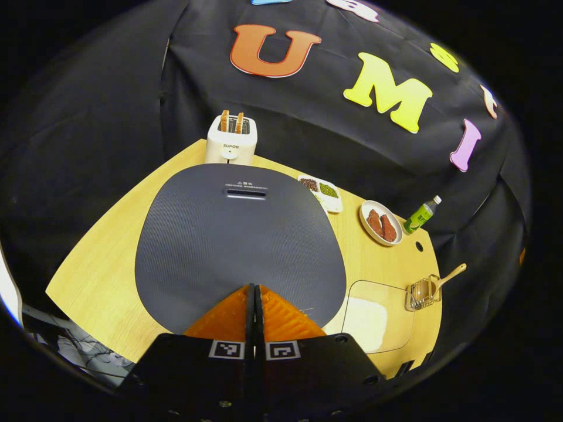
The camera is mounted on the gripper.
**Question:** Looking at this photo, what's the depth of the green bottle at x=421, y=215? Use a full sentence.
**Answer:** From the lens, the green bottle at x=421, y=215 is about 524 mm away.

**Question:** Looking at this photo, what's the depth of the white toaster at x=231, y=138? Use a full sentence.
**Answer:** From the lens, the white toaster at x=231, y=138 is about 369 mm away.

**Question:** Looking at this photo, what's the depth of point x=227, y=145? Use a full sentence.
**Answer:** From the lens, point x=227, y=145 is about 366 mm away.

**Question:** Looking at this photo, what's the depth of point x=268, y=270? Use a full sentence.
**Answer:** From the lens, point x=268, y=270 is about 151 mm away.

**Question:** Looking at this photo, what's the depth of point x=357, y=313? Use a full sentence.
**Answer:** From the lens, point x=357, y=313 is about 314 mm away.

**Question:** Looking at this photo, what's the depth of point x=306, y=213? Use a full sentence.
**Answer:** From the lens, point x=306, y=213 is about 203 mm away.

